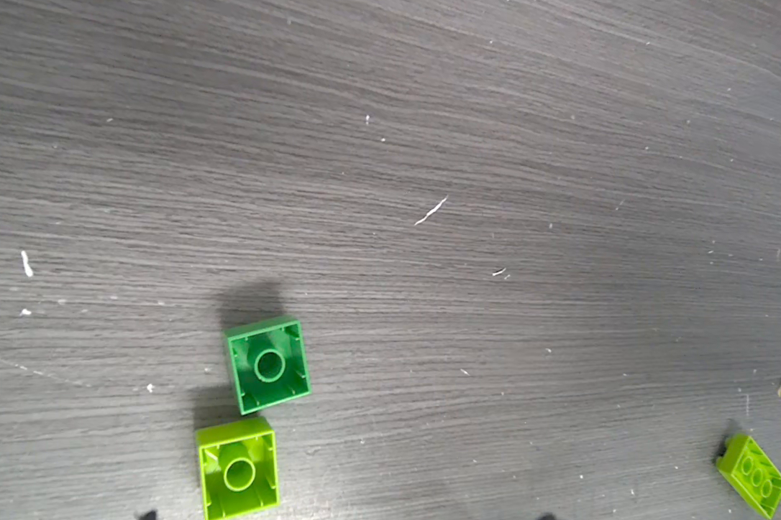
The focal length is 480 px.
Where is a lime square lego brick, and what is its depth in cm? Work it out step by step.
Position in the image: (239, 474)
Edge pixels: (200, 474), (276, 465)
Size in the image = √((276 - 200)² + (474 - 465)²) = 77 px
Real size ≈ 3.3 cm
Depth = focal length · real size / size in the image = 480 · 3.3 / 77 = 20.6 cm
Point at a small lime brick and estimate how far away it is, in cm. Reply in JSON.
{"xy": [747, 468], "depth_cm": 35.1}
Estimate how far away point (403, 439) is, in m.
0.257
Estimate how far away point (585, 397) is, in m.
0.303
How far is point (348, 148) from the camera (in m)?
0.238
